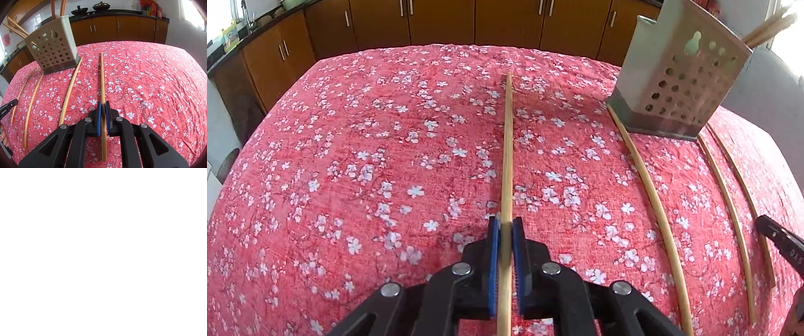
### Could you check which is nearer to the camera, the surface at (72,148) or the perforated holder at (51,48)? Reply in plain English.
Looks like the surface at (72,148).

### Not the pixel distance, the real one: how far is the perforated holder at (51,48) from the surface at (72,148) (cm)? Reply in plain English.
Roughly 21.0 cm in a straight line.

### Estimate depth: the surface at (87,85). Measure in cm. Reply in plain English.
It's roughly 16.6 cm from the lens.

